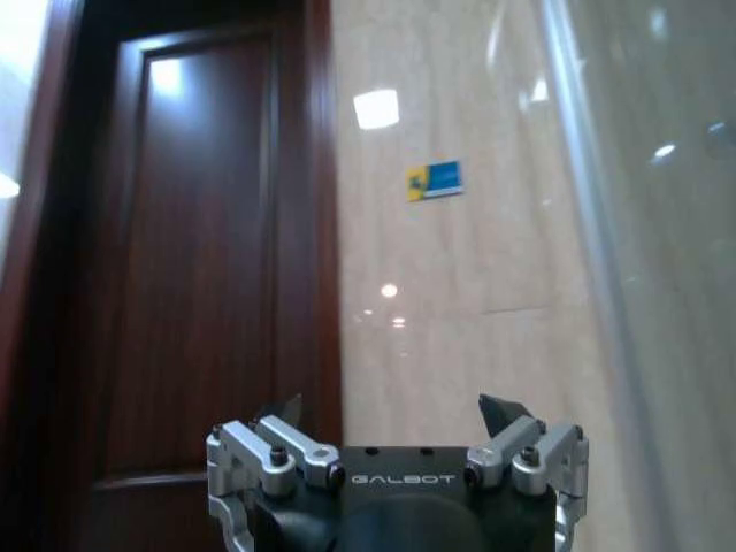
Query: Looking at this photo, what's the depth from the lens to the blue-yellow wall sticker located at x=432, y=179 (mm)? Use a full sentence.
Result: The blue-yellow wall sticker located at x=432, y=179 appears at a camera distance of 816mm.
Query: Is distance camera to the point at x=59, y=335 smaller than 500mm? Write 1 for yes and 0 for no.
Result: 0
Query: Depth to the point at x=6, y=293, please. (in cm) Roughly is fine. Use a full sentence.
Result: The camera sees the point at x=6, y=293 at a depth of 82cm.
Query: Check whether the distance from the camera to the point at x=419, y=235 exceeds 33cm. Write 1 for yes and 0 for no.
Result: 1
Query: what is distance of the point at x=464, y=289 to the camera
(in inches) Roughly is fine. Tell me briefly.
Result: The point at x=464, y=289 lies at roughly 29in from the camera.
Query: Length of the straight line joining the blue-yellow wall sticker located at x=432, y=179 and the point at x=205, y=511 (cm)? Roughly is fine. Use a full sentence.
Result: The segment joining the blue-yellow wall sticker located at x=432, y=179 and the point at x=205, y=511 has a length of 72cm.
